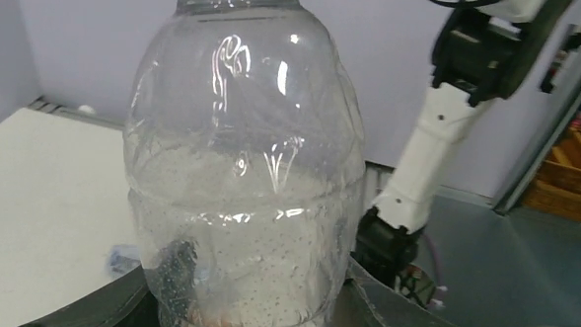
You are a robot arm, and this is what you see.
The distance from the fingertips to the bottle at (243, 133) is 7.8 centimeters.
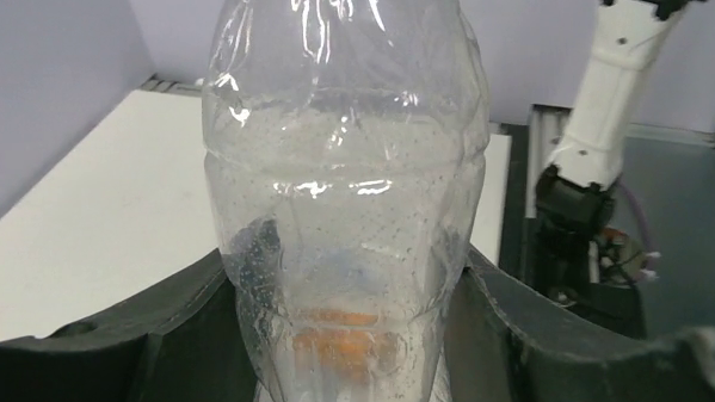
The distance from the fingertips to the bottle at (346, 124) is 7.5 centimeters.
